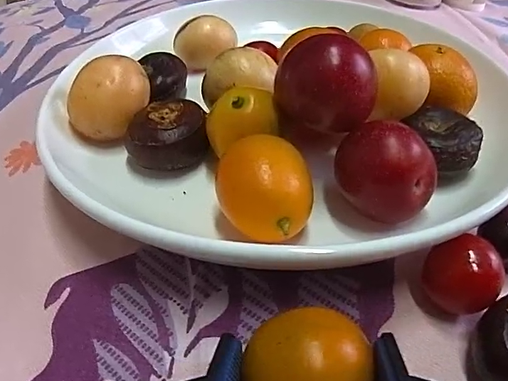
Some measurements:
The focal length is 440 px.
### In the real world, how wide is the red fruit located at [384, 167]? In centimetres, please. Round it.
~4 cm

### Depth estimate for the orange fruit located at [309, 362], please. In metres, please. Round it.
~0.11 m

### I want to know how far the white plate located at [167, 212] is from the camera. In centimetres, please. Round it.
~17 cm

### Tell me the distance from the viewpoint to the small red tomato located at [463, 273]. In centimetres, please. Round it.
~14 cm

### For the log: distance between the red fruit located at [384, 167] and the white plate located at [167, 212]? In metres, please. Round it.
~0.09 m

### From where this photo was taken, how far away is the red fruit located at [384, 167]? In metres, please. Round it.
~0.15 m

